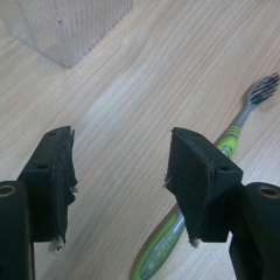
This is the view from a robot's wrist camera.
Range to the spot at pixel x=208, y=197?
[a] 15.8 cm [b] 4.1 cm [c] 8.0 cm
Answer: c
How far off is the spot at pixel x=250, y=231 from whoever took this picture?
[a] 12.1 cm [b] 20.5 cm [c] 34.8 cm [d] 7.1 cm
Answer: d
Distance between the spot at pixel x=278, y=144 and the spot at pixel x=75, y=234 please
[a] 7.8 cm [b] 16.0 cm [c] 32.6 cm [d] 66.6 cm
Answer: b
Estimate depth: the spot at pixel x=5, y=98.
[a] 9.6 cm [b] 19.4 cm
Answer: b
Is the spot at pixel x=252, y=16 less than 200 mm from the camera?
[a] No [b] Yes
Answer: a
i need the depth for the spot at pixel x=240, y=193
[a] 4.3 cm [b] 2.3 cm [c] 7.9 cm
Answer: c
